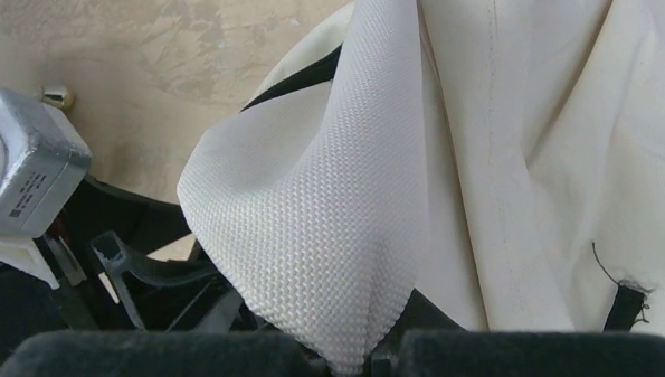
Tell me which of the spot at pixel x=388, y=63 and the spot at pixel x=623, y=38 is more distant from the lens. The spot at pixel x=623, y=38.
Let me know the depth of the spot at pixel x=473, y=303. Measure in cm. About 27.0 cm.
Please determine whether the spot at pixel x=600, y=175 is closer to the camera than the spot at pixel x=290, y=255. Yes or no? No.
What is the distance between the camera and the spot at pixel x=635, y=65 (cm)? About 28.3 cm.
distance camera the spot at pixel x=366, y=218
Measure in cm. About 8.8 cm.
